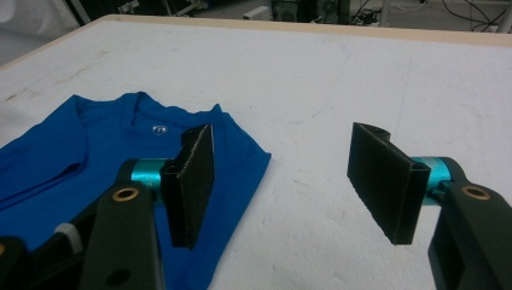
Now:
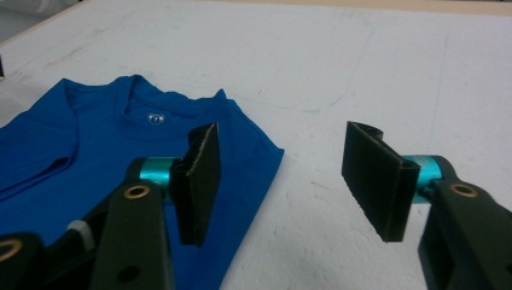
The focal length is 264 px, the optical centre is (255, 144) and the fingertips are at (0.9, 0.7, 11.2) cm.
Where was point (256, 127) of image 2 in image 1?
[248, 136]
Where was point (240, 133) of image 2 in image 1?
[234, 141]
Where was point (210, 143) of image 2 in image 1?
[203, 144]
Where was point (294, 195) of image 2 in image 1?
[279, 191]
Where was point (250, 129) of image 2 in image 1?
[242, 138]
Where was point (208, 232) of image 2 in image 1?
[200, 234]
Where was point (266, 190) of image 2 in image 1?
[255, 187]
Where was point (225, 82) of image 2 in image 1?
[220, 98]
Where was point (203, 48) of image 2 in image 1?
[201, 69]
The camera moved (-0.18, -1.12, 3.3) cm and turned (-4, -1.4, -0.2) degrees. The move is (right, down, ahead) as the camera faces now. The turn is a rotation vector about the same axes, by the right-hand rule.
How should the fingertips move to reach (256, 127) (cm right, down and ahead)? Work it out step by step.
In image 1: (248, 136)
Lens distortion: small
Corrected for the turn = (248, 136) rotated by (4, 1.4, 0.2) degrees = (254, 117)
Parallax in y = 117 - 127 = -10 px
Pixels from centre = 117 - 144 = -27 px
Depth = (focal length × move down - pixels from centre × move ahead) / parallax = (264 × (-1.12) - (-27) × 3.3) / (-10) = (-295.68 - (-89.1)) / (-10) = -206.58 / (-10) = 20.7 cm
Right of the camera = (x - centre x) × depth / focal length = (256 - 255) × 20.7 / 264 = 0.1 cm
Down from the camera = (y - centre y) × depth / focal length = (127 - 144) × 20.7 / 264 = -1.3 cm
Offset = (right, down, depth) - fingertips = (0.1, -1.3, 20.7) - (0.9, 0.7, 11.2) = (-0.8, -2.0, 9.5) cm
Would the fingertips close on that exact spot? no
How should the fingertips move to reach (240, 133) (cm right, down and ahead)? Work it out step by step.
In image 1: (234, 141)
Lens distortion: small
Corrected for the turn = (234, 141) rotated by (4, 1.4, 0.2) degrees = (240, 122)
Parallax in y = 122 - 133 = -11 px
Pixels from centre = 122 - 144 = -22 px
Depth = (focal length × move down - pixels from centre × move ahead) / parallax = (264 × (-1.12) - (-22) × 3.3) / (-11) = (-295.68 - (-72.6)) / (-11) = -223.08 / (-11) = 20.3 cm
Right of the camera = (x - centre x) × depth / focal length = (240 - 255) × 20.3 / 264 = -1.2 cm
Down from the camera = (y - centre y) × depth / focal length = (133 - 144) × 20.3 / 264 = -0.8 cm
Offset = (right, down, depth) - fingertips = (-1.2, -0.8, 20.3) - (0.9, 0.7, 11.2) = (-2.1, -1.5, 9.1) cm
Would the fingertips close on that exact spot? no
